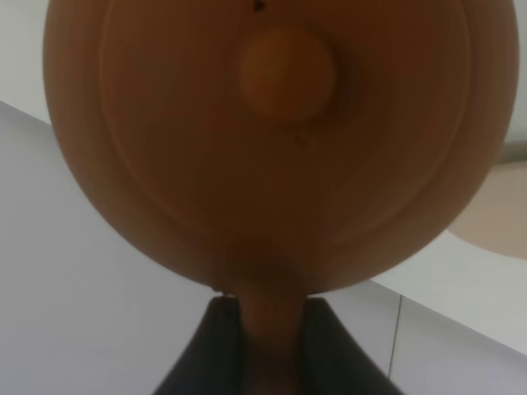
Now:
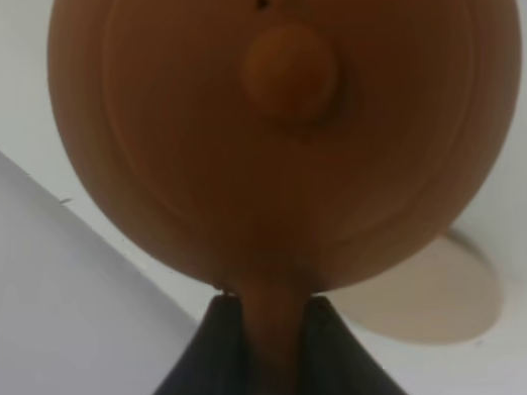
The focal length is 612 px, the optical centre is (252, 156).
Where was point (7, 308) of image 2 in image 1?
[171, 300]
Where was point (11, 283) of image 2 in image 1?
[169, 277]
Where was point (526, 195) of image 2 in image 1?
out of view
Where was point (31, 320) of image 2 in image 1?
[195, 306]
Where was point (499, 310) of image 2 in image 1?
out of view
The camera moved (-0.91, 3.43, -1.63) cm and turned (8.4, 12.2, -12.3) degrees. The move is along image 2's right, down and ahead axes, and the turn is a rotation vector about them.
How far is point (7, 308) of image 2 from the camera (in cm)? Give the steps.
In image 1: (171, 300)
Lens distortion: small
Without the rotation = (171, 300) rotated by (-8.4, -12.2, 12.3) degrees = (-17, 372)
Shift in y = 372 − 308 = 64 px
Pixels from centre = 372 − 156 = 216 px
Depth = (focal length × move down − pixels from centre × move ahead) / shift = (612 × 3.43 − 216 × (-1.63)) / 64 = (2099.16 − (-352.08)) / 64 = 2451.24 / 64 = 38.3 cm
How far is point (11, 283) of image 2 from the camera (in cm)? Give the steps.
In image 1: (169, 277)
Lens distortion: small
Without the rotation = (169, 277) rotated by (-8.4, -12.2, 12.3) degrees = (-13, 346)
Shift in y = 346 − 283 = 63 px
Pixels from centre = 346 − 156 = 190 px
Depth = (focal length × move down − pixels from centre × move ahead) / shift = (612 × 3.43 − 190 × (-1.63)) / 63 = (2099.16 − (-309.7)) / 63 = 2408.86 / 63 = 38.2 cm
